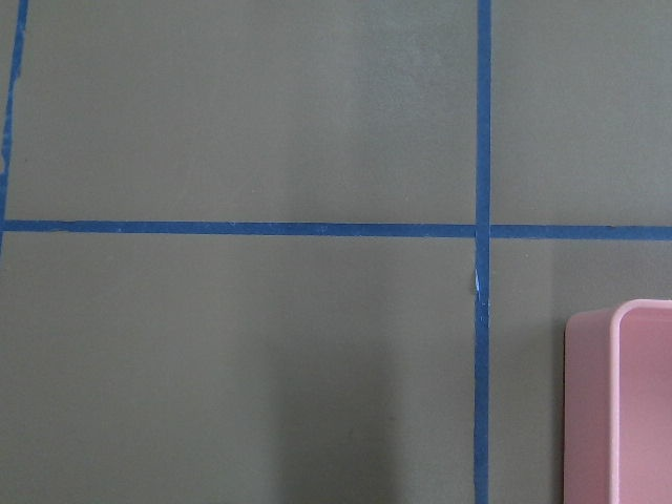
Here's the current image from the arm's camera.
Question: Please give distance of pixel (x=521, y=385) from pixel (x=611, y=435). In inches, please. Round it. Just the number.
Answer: 4

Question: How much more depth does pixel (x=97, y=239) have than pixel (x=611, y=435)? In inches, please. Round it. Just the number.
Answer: 6

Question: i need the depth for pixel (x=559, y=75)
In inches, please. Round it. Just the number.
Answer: 14

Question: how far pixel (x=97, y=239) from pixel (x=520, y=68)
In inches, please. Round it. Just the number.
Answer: 14

